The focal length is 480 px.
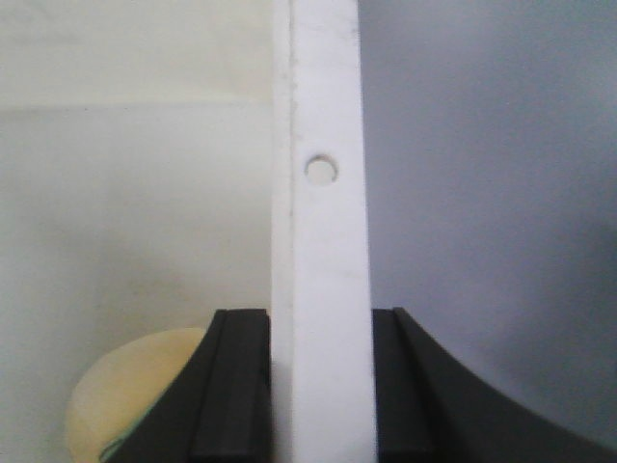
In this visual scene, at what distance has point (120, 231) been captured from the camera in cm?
31.6

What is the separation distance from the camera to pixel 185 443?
71mm

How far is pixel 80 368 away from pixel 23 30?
0.192 meters

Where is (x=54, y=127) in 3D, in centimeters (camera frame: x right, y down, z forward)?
(-17.3, -6.0, 32.8)

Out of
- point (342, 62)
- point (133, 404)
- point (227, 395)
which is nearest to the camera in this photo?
point (227, 395)

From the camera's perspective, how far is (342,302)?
90 millimetres

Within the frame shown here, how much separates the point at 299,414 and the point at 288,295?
21 mm

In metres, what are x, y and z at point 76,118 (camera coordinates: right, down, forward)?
(-0.158, -0.067, 0.329)

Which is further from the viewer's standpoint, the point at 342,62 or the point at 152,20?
the point at 152,20

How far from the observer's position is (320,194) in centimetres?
9.5

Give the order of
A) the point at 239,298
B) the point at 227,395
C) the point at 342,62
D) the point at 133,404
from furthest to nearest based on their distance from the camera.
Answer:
the point at 239,298 → the point at 133,404 → the point at 342,62 → the point at 227,395

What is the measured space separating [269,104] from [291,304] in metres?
0.256

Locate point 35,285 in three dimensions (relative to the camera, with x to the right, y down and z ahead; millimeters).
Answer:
(-176, 45, 310)

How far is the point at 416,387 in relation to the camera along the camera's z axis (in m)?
0.087

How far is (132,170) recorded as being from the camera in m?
0.322

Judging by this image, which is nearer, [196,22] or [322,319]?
[322,319]

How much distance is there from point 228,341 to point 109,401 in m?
0.157

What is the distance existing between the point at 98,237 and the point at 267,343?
25.3 cm

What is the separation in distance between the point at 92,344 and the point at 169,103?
0.163m

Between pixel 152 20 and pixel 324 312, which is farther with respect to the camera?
pixel 152 20

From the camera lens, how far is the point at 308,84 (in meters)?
0.103

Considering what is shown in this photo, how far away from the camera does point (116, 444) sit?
21.0cm

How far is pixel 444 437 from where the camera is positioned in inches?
2.80
